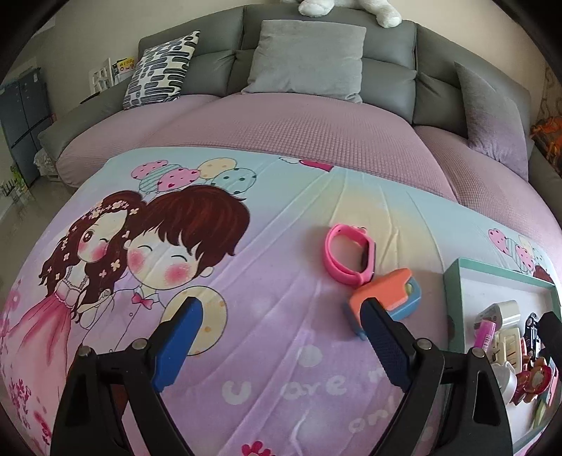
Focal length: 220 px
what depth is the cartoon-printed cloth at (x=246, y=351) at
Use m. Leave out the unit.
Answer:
0.146
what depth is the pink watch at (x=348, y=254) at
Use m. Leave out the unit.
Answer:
0.199
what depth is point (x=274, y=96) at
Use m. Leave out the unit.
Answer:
0.549
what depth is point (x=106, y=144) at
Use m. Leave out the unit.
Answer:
0.486
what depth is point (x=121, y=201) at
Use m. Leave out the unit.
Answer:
0.240
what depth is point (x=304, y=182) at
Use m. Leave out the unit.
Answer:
0.267
